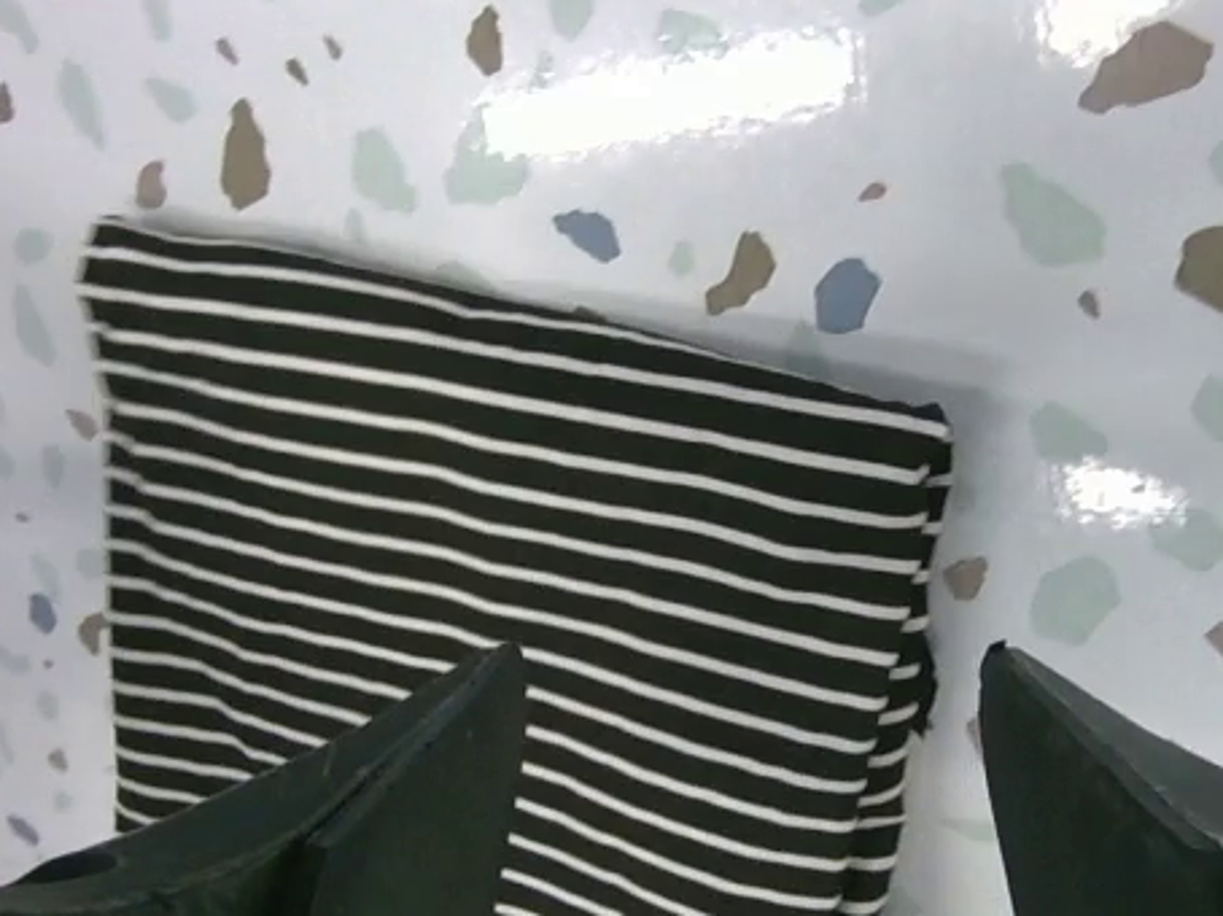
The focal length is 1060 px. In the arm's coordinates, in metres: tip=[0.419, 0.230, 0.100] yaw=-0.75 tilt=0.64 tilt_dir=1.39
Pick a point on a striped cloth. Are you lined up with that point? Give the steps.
Striped cloth: at (381, 475)
Going straight down, the gripper lands at: (885, 524)
Error right in the picture ≈ -0.125 m
Error up in the picture ≈ -0.003 m
Picture right, in the arm's axes = (cos(yaw), sin(yaw)) = (cos(-0.75), sin(-0.75)) = (0.732, -0.682)
Picture up, in the arm's axes = (-sin(yaw), cos(yaw)) = (0.682, 0.732)
Move = error right * picture right + error up * picture up = -0.125 * (0.732, -0.682) + (-0.003) * (0.682, 0.732) = (-0.094, 0.083) m
New position = tip + move = (0.419, 0.230) + (-0.094, 0.083) = (0.325, 0.313) m
Length of the move = sqrt((-0.094)^2 + 0.083^2) = 0.125 m
Lined up (within 0.02 m)? 0.125 >= 0.02, so no
